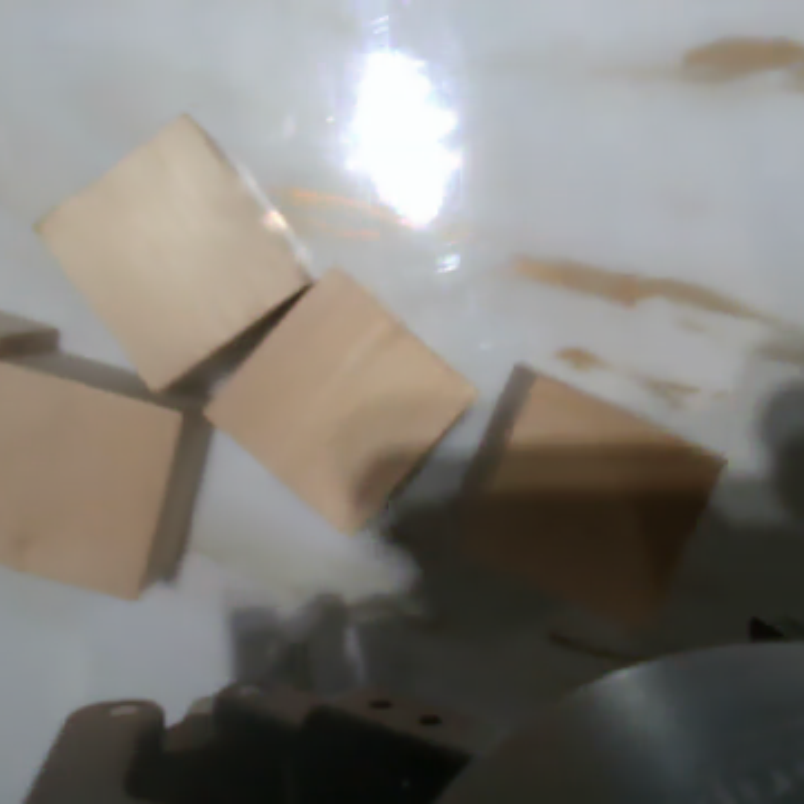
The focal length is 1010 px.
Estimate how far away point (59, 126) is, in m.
0.293
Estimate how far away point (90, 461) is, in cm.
24.9
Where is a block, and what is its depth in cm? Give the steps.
Pixel: (342, 400)
Opposite edges: (268, 338), (413, 467)
Size in the image = √((413 - 268)² + (467 - 338)²) = 194 px
Real size ≈ 4.8 cm
Distance = focal length × real size / size in the image = 1010 × 4.8 / 194 = 25.0 cm
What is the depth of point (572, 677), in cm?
29.9
